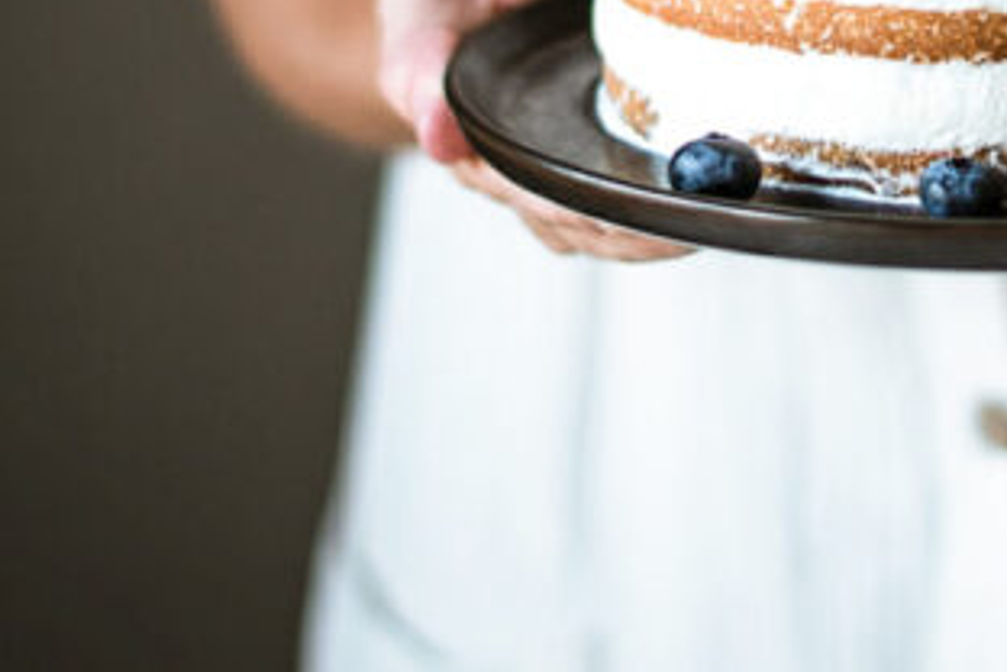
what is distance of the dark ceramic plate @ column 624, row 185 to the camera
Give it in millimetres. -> About 604 millimetres
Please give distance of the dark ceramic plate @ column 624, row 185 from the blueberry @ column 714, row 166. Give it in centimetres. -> About 2.6 centimetres
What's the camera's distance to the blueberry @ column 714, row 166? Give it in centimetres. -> About 62.5 centimetres
